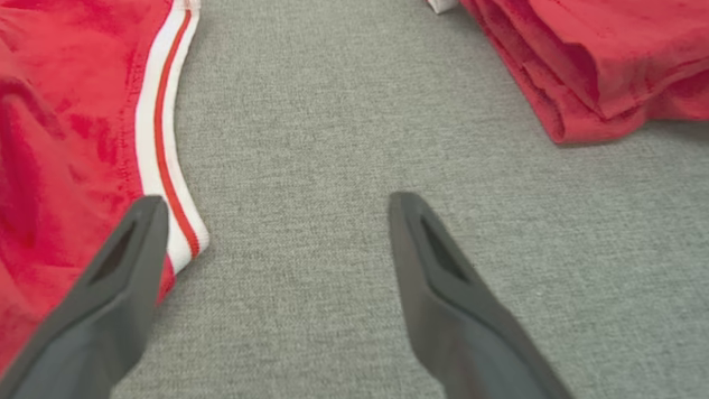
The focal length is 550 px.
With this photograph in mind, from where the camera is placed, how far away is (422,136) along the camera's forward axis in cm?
22.0

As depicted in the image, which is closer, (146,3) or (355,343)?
(355,343)

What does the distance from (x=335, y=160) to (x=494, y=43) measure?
0.105 m

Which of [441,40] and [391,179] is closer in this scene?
[391,179]

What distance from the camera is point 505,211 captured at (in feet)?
0.660

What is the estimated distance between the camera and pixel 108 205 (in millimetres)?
168

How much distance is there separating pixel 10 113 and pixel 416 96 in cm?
15.5

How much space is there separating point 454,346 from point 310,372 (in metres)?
0.084

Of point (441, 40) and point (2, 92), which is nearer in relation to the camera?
point (2, 92)

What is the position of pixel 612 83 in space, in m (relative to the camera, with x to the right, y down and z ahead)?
(0.090, -0.041, 0.209)

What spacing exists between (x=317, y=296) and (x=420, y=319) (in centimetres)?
8.4

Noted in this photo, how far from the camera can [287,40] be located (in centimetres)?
25.4

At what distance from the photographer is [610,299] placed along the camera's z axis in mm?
186

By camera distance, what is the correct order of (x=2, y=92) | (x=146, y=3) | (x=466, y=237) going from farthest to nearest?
(x=146, y=3)
(x=466, y=237)
(x=2, y=92)

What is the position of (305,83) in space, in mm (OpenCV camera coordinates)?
(-21, -50, 234)

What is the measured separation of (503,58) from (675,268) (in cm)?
10.9

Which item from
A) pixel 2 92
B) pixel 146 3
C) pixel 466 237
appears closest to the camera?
pixel 2 92

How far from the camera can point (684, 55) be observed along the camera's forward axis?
205mm

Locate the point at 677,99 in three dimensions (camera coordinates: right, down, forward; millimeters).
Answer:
(118, -37, 222)

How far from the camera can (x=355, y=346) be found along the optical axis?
0.165m

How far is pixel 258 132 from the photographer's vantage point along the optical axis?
213 mm

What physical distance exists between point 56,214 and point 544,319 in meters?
0.150

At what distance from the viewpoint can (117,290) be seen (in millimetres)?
78
